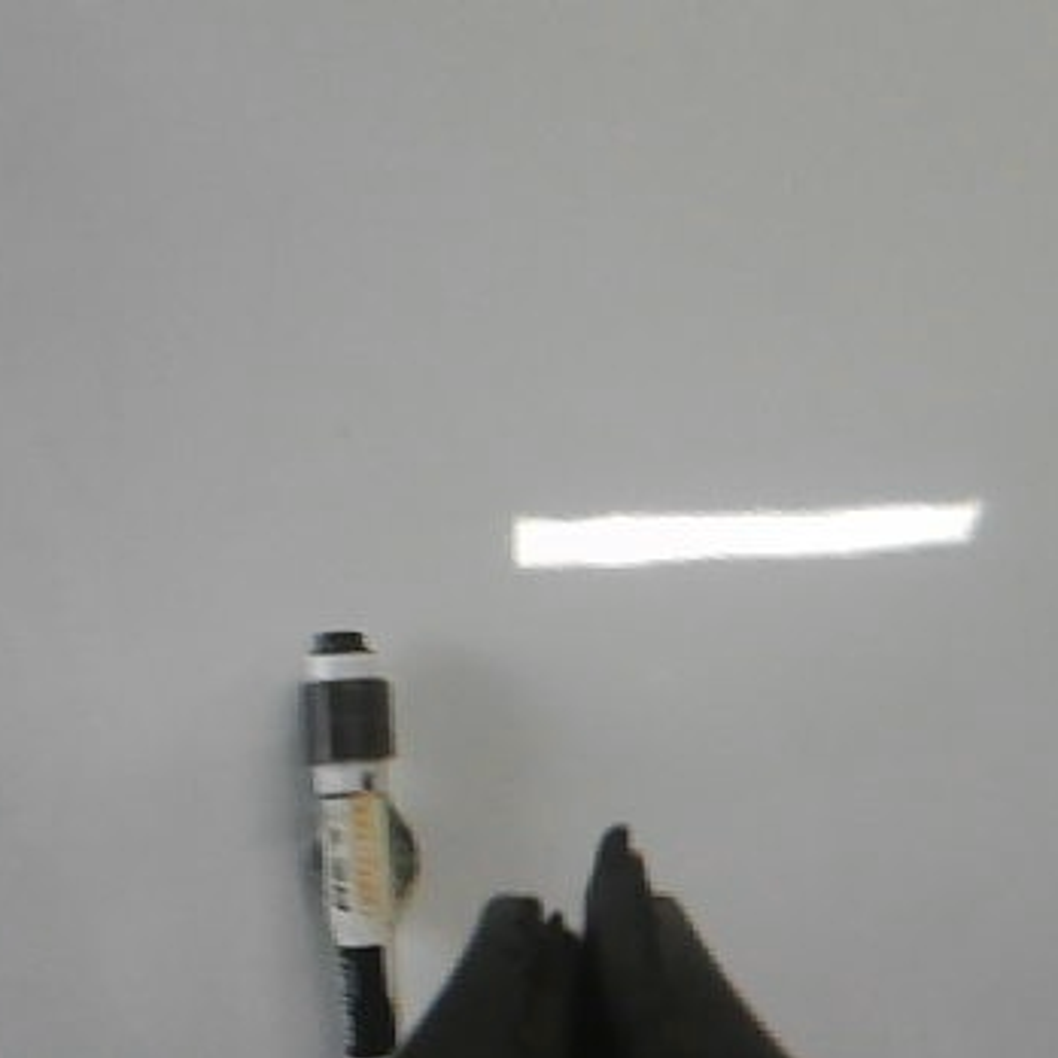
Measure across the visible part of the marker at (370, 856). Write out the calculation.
Real size ≈ 2.6 cm
Endpoints: (320, 862), (411, 852)
Size in pixels = √((411 - 320)² + (862 - 852)²) = 92 px
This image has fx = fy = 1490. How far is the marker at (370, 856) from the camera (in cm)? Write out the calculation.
Distance from the camera = focal length × real size / size in pixels = 1490 × 2.6 / 92 = 42.1 cm
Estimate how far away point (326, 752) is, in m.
0.391
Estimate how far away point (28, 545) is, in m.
0.413
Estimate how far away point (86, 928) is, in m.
0.413
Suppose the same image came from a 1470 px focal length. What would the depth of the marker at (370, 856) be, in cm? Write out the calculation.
Distance from the camera = focal length × real size / size in pixels = 1470 × 2.6 / 92 = 41.5 cm
